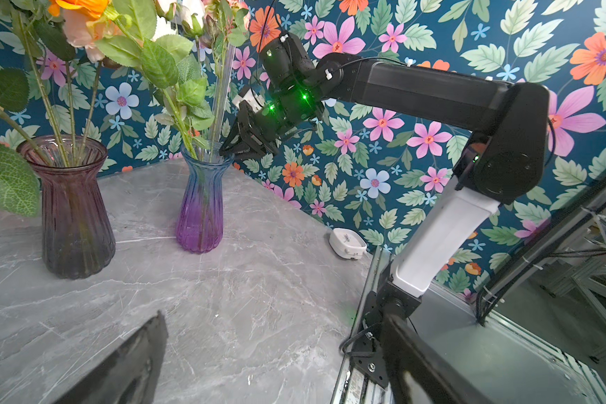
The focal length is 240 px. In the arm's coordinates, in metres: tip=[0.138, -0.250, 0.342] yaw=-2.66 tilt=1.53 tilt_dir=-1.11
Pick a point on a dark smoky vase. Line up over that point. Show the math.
Dark smoky vase: pixel (73, 224)
Where the gripper would land: below the picture
Error right in the picture ~ -0.270 m
Error up in the picture ~ 0.245 m
Picture right, in the arm's axes = (cos(yaw), sin(yaw)) = (cos(-2.66), sin(-2.66)) = (-0.886, -0.463)
Picture up, in the arm's axes = (-sin(yaw), cos(yaw)) = (0.463, -0.886)
Move = error right * picture right + error up * picture up = -0.270 * (-0.886, -0.463) + 0.245 * (0.463, -0.886) = (0.353, -0.092) m
New position = tip + move = (0.138, -0.250) + (0.353, -0.092) = (0.491, -0.342) m
Length of the move = sqrt(0.353**2 + (-0.092)**2) = 0.365 m
Lined up to begin with (within 0.02 m)? 0.365 >= 0.02, so no
